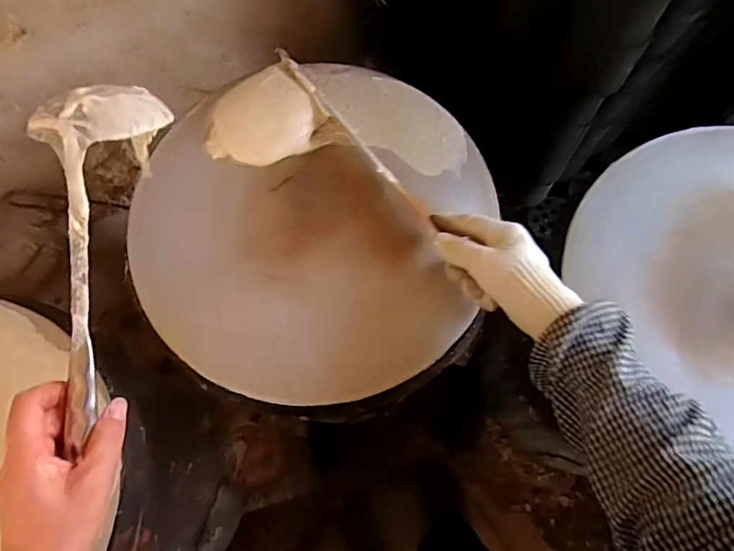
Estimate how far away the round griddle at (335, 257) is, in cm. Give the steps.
Edge pixels: (129, 211), (500, 213)
Actual size ~ 39.1 cm
Apparent size = sqrt((500 - 129)**2 + (213 - 211)**2) = 371 px
Focal length ~ 510 px
Distance = focal length * actual size / apparent size = 510 * 39.1 / 371 = 53.7 cm
